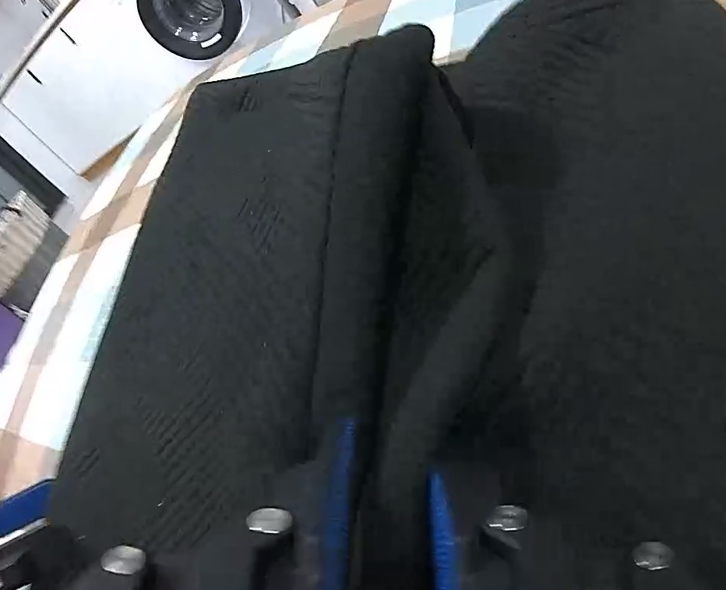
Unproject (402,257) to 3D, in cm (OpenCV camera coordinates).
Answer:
(1.2, -1.1, 14.1)

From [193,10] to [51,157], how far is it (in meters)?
1.543

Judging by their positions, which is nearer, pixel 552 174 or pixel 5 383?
pixel 552 174

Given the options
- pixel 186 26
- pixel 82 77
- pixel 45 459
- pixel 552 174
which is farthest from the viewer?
pixel 82 77

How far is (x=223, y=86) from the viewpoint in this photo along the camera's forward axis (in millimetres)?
247

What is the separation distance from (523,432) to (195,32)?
2086mm

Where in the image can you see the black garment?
(673,273)

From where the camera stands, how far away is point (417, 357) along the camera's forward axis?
0.126 metres

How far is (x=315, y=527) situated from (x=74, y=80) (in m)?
2.739

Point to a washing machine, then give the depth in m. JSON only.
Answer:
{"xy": [186, 1], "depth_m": 1.592}

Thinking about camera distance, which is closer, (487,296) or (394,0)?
(487,296)

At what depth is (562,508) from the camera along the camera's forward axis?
0.095m

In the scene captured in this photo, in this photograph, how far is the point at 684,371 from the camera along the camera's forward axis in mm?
91

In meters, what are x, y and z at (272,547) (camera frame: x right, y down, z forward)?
(-0.015, 0.040, 0.068)

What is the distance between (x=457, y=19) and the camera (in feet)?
0.935

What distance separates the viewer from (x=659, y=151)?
118mm

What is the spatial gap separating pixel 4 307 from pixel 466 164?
1730mm

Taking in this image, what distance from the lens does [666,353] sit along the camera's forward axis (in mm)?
96

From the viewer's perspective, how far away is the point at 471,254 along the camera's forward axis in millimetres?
132
